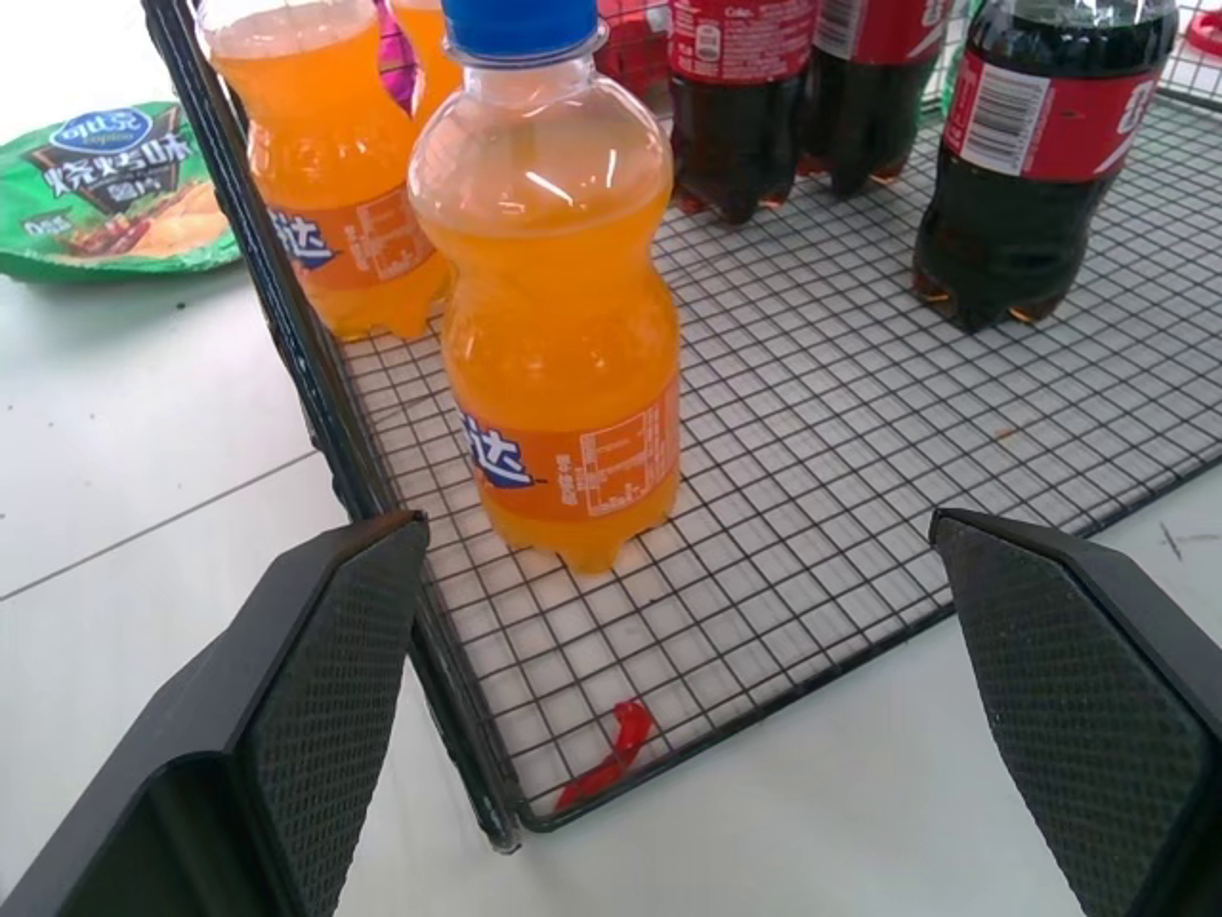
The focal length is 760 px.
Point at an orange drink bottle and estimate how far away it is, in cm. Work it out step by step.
Position in the image: (550, 325)
Edge pixels: (451, 290), (663, 282)
Span in the image = √((663 − 451)² + (290 − 282)²) = 212 px
True span ≈ 5.0 cm
Depth = focal length × true span / span in the image = 760 × 5.0 / 212 = 17.9 cm
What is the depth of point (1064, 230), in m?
0.258
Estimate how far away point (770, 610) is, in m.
0.217
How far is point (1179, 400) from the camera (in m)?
0.260
